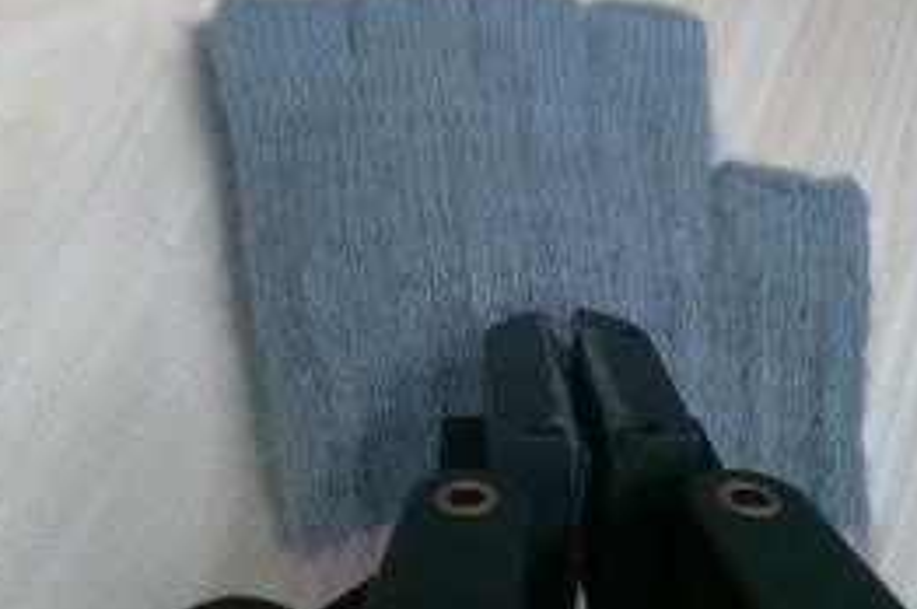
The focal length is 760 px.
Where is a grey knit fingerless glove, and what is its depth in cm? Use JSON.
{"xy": [453, 225], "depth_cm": 12.6}
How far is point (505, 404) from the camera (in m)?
0.084
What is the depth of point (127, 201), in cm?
14.0
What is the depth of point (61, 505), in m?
0.123
